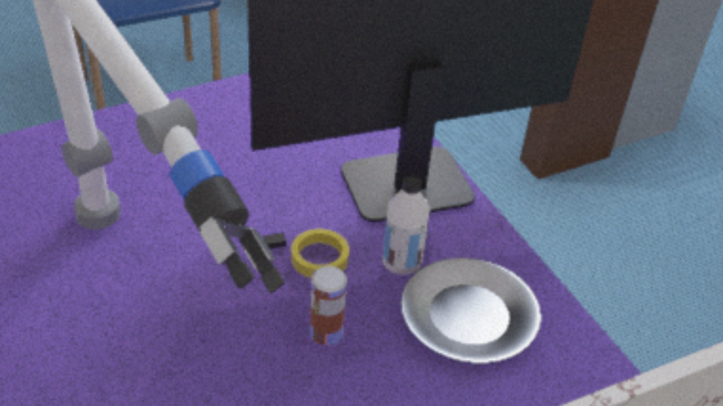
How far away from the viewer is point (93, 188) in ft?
5.321

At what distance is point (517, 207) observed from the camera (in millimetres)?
2932

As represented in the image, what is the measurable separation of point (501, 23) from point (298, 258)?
0.516 metres

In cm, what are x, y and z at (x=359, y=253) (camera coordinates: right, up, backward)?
(-0.5, -8.8, -166.6)

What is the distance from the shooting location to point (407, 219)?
155.0 cm

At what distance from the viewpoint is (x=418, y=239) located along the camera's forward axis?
5.207ft

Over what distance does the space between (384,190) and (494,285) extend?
288 millimetres

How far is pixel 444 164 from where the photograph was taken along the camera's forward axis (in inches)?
72.51

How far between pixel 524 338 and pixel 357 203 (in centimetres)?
40.3

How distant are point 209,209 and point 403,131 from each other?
20.88 inches

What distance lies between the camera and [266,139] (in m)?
1.622

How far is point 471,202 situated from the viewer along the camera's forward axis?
1.769 m

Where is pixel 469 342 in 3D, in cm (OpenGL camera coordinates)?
(17.0, -22.2, -152.9)

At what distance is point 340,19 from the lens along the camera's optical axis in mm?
1508

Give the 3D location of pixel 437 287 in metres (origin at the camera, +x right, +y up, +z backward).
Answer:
(0.125, -0.141, -1.609)

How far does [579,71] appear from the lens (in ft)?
9.133
